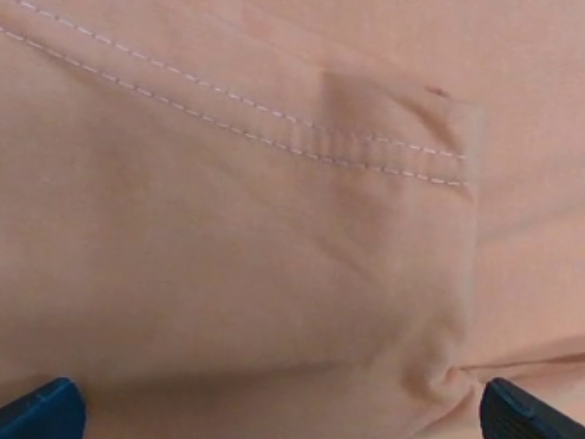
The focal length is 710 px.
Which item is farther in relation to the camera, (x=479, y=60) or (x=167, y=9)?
(x=479, y=60)

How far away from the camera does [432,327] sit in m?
0.186

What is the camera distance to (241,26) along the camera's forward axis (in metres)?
0.160

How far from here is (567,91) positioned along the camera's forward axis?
19.5 centimetres

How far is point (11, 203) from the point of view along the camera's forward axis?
14.5cm

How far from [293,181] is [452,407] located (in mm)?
79

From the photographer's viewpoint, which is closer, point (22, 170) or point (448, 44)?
point (22, 170)

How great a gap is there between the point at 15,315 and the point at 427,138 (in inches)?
4.12

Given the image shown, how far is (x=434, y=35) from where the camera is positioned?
0.585 ft

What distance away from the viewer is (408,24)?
17.5cm

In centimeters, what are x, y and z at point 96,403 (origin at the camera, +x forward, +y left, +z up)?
(15.4, 4.4, -4.1)

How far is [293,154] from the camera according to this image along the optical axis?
0.167 metres

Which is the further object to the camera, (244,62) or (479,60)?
(479,60)

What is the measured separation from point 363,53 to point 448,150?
3.3cm

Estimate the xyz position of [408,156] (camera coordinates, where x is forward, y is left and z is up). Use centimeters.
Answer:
(17.8, -2.9, 1.5)

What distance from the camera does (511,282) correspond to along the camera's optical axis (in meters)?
0.194

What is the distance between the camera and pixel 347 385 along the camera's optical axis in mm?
178

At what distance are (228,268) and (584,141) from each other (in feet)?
0.353

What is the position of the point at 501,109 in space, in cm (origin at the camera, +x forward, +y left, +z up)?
(18.7, -5.4, 2.8)

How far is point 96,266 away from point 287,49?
6.4cm

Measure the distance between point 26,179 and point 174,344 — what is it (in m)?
0.047
